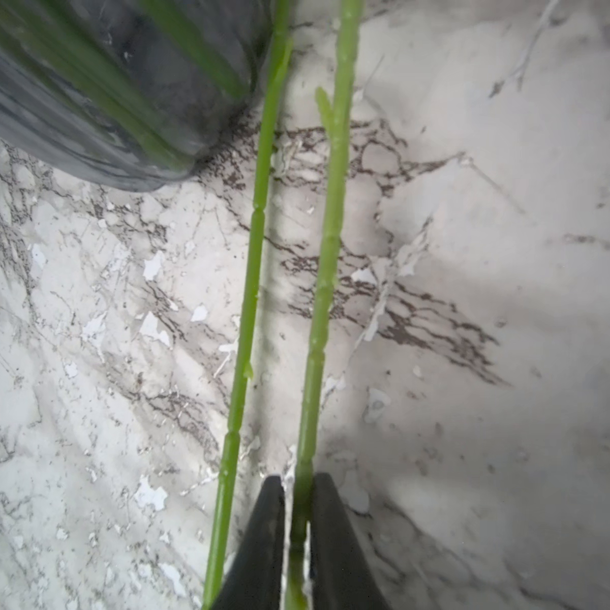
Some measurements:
Is it an upward or downward move in the gripper's image to point at the stem at <313, 390>?
Up
Compute the depth of the stem at <313, 390> in camera coordinates. (Unit: mm) A rough figure will do.
100mm
How much lateral travel brings the tool tip in line with the stem at <313, 390> in mm? A rough figure will do.
Right: 7mm
